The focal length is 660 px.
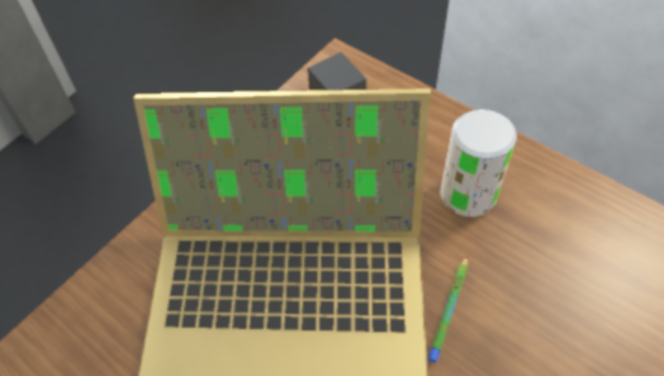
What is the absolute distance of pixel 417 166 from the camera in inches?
28.45

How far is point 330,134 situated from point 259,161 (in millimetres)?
84

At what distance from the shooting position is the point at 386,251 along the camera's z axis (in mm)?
769

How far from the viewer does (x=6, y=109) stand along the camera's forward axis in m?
1.940

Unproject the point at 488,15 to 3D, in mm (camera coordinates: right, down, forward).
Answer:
(285, -317, 1264)

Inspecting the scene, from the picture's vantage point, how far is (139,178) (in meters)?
1.930

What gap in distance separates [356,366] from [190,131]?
0.994 feet

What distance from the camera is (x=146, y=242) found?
31.34 inches

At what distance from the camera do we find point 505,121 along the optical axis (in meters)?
0.732

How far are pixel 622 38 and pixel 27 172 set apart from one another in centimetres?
163.4

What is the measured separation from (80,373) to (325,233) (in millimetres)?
317

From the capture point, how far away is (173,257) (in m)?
0.769

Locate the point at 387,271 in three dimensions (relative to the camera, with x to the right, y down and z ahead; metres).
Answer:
(0.061, 0.094, 0.754)

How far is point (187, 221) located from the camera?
0.773m

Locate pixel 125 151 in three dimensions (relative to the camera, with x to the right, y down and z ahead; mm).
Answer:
(-634, -114, 1991)

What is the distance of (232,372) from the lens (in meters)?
0.688
